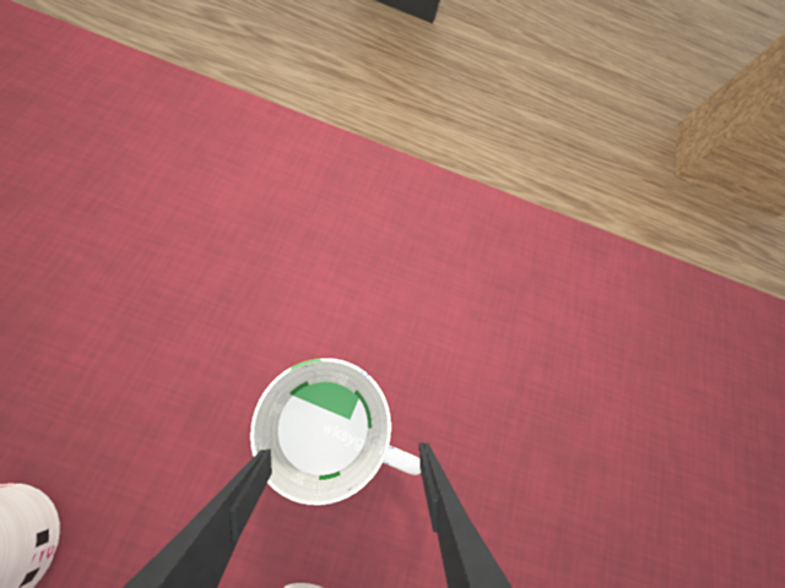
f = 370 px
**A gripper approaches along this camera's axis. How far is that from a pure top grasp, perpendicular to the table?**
21 deg

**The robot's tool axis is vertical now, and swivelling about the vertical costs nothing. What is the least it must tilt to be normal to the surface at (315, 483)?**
83 deg

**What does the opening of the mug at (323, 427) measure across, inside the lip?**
74 mm

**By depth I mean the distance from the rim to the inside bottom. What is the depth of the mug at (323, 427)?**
59 mm

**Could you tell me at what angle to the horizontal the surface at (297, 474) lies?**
81 deg

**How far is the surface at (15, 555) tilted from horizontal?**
90 deg

